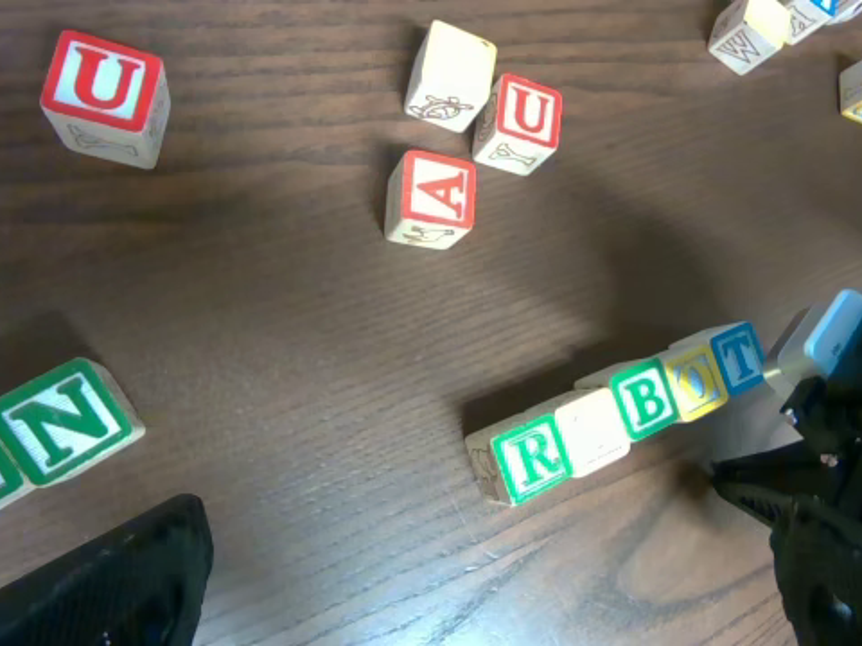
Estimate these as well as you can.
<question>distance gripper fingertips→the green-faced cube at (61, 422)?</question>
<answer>149 millimeters</answer>
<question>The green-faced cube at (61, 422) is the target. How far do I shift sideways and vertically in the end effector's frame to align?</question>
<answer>left: 127 millimeters, down: 31 millimeters</answer>
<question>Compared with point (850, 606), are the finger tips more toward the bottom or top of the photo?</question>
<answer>top</answer>
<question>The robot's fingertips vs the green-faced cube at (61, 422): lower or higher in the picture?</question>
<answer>lower</answer>
